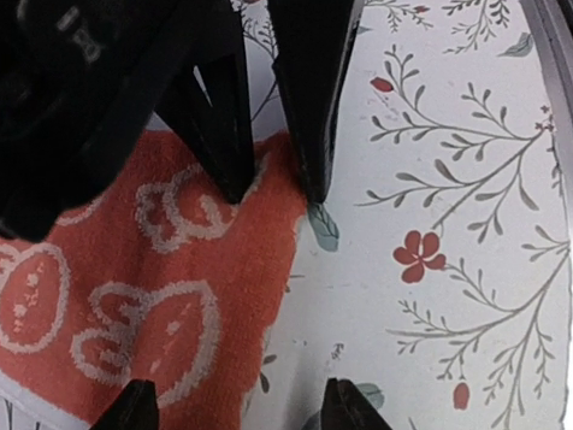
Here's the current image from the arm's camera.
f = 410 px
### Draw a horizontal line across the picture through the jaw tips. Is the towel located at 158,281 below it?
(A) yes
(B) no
B

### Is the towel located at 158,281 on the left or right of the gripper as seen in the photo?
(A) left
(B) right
A

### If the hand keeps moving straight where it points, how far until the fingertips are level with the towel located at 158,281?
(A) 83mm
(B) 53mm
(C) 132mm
B

